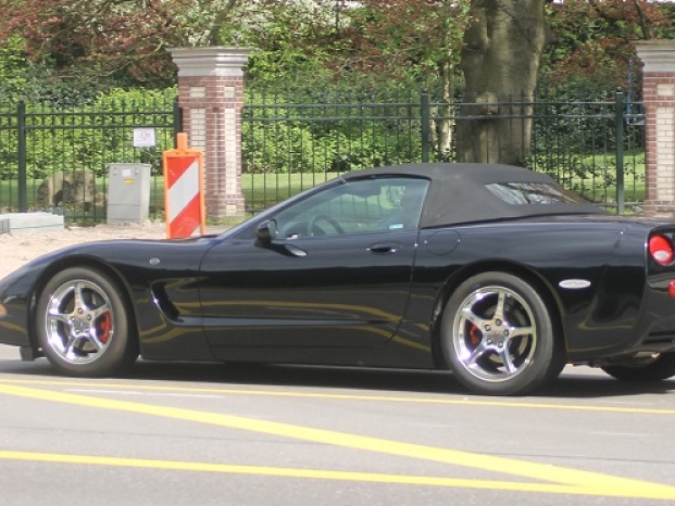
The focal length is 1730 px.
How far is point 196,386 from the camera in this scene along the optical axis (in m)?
10.8

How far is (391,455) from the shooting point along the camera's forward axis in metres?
8.20

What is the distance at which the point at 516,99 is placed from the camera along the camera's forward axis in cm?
2553

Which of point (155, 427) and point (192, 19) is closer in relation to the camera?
point (155, 427)

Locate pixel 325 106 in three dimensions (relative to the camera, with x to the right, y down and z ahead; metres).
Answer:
(-0.16, -2.00, 23.63)

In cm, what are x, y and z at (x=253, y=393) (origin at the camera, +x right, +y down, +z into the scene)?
(-50, 84, 1042)

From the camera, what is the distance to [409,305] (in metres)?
10.1

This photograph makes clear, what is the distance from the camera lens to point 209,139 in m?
24.8

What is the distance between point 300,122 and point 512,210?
14.3 meters

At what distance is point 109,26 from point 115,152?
9.20 m

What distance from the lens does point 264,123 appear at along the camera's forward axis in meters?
24.8

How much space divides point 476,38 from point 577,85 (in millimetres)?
10685

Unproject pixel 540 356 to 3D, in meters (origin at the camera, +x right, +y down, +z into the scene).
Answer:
(1.16, 0.59, 9.83)

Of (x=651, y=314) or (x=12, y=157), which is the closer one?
(x=651, y=314)

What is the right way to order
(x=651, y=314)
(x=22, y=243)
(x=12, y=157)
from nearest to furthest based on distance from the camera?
(x=651, y=314) → (x=22, y=243) → (x=12, y=157)

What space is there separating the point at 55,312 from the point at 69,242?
32.3ft

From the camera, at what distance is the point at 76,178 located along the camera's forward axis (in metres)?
29.1

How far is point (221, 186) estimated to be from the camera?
976 inches

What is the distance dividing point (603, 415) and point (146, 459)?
2618 mm

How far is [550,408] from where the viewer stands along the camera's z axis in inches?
377

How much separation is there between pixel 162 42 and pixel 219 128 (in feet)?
7.61

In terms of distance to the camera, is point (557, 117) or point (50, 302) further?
point (557, 117)

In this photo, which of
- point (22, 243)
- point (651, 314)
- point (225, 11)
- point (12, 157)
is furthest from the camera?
point (12, 157)
